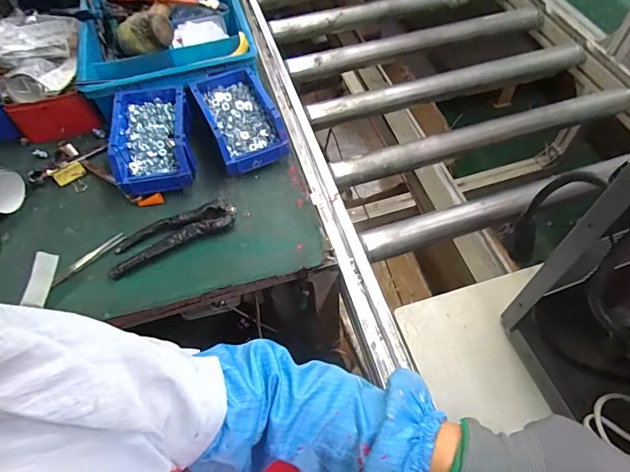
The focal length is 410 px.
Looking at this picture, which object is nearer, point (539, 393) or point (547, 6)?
point (539, 393)

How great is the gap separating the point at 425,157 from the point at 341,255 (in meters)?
0.263

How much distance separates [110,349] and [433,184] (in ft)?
2.763

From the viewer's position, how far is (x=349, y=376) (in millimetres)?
373

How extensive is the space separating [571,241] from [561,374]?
0.204m

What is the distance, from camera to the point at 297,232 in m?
0.576

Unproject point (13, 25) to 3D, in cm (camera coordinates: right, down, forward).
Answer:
(-47.1, -33.1, 67.0)

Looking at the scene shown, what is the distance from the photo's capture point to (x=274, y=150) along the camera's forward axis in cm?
63.8

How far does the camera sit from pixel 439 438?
0.330 metres

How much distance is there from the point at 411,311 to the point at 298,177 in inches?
10.37

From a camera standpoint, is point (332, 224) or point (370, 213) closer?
point (332, 224)

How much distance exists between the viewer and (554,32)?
944 millimetres

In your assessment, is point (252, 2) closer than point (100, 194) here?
No

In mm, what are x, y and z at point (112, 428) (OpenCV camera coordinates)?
(-110, 105, 231)

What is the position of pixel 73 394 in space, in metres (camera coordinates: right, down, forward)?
(-0.124, 0.081, 0.218)

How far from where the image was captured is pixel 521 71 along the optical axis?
0.852m

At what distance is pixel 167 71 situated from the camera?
67.3cm

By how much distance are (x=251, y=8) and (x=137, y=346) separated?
982mm

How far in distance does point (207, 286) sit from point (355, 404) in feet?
0.840

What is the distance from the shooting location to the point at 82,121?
2.254ft

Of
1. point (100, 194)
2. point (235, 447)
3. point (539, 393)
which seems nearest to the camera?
point (235, 447)

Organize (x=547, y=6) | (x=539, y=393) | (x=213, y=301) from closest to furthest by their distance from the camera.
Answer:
(x=539, y=393)
(x=213, y=301)
(x=547, y=6)

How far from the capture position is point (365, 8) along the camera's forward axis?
98.3 centimetres
